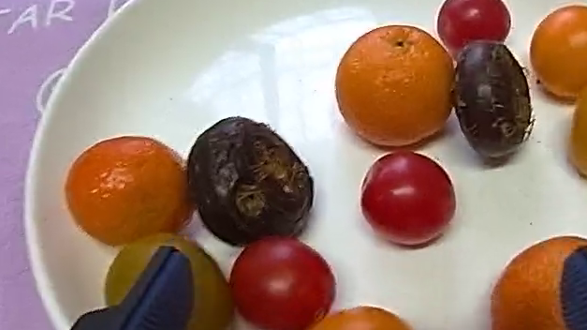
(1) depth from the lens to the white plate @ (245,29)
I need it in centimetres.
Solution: 26.0 cm
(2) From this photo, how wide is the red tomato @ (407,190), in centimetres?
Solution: 3.0 cm
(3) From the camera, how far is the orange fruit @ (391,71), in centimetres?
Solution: 20.3 cm
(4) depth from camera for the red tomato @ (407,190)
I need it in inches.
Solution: 7.0 in
